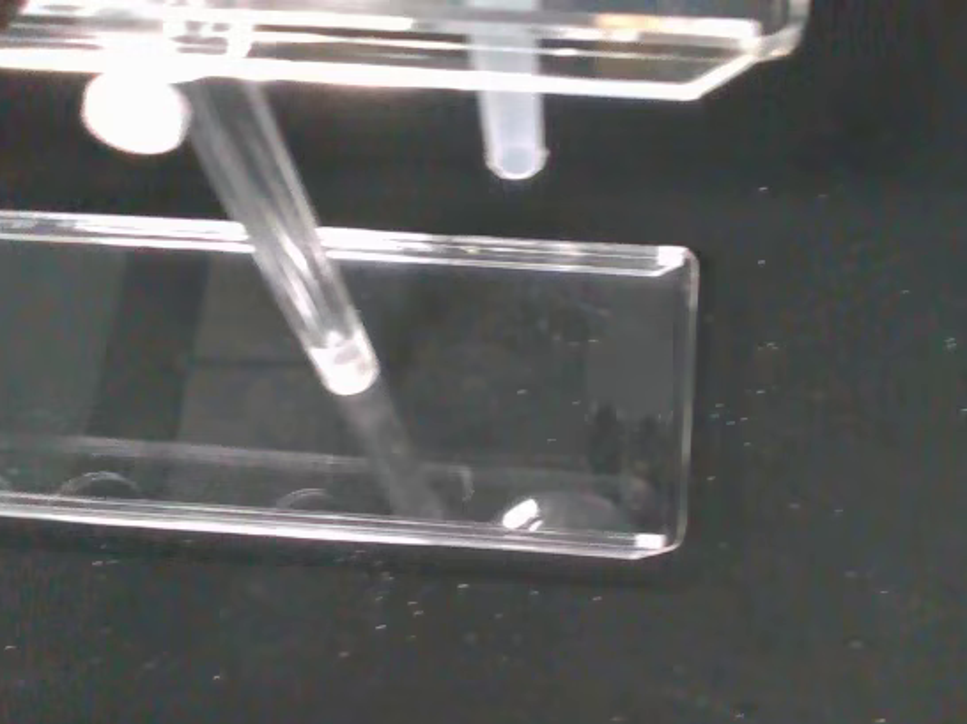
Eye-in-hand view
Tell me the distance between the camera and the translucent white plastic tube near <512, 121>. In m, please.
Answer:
0.199
